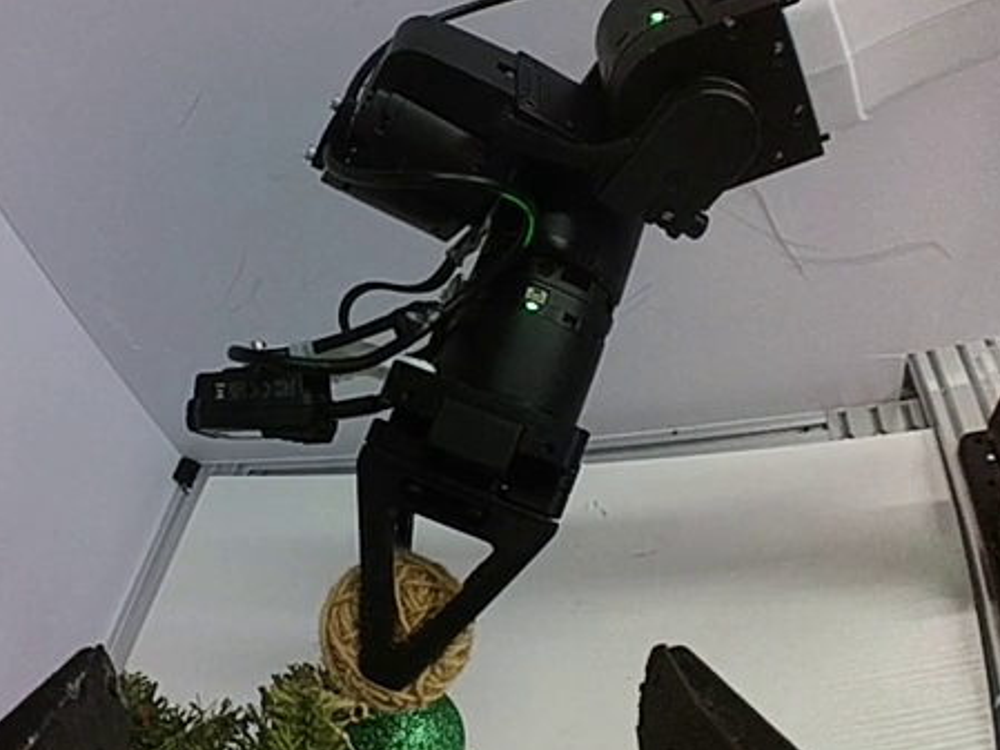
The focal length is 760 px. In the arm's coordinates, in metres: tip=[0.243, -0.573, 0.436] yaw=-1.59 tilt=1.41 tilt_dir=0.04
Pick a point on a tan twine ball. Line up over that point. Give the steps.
Tan twine ball: pixel (426, 584)
Going straight down, the gripper lands: below the picture
Offset right in the picture ≈ -0.029 m
Offset up in the picture ≈ 0.096 m
Picture right, in the arm's axes = (cos(yaw), sin(yaw)) = (cos(-1.59), sin(-1.59)) = (-0.019, -1.000)
Picture up, in the arm's axes = (-sin(yaw), cos(yaw)) = (1.000, -0.019)
Move = offset right × picture right + offset up × picture up = -0.029 × (-0.019, -1.000) + 0.096 × (1.000, -0.019) = (0.097, 0.027) m
New position = tip + move = (0.243, -0.573) + (0.097, 0.027) = (0.340, -0.546) m
Length of the move = √(0.097² + 0.027²) = 0.101 m
Already lined up (within 0.02 m)? 0.101 ≥ 0.02, so no
